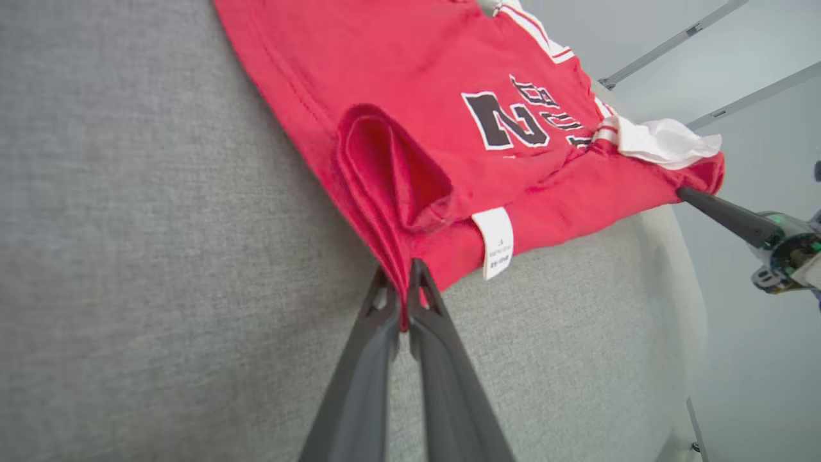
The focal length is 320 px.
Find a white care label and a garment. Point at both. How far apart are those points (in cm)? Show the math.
White care label: at (491, 220), depth ≈ 15.0 cm
Garment: at (440, 111), depth ≈ 18.6 cm
Offset in the image plane ≈ 6.7 cm
Depth offset = 18.6 - 15.0 = 3.6 cm
Distance = sqrt(offset in the image plane^2 + depth offset^2) = sqrt(6.7^2 + 3.6^2) = 7.6 cm
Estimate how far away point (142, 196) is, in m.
0.093
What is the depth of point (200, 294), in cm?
9.3
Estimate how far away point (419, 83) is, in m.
0.185
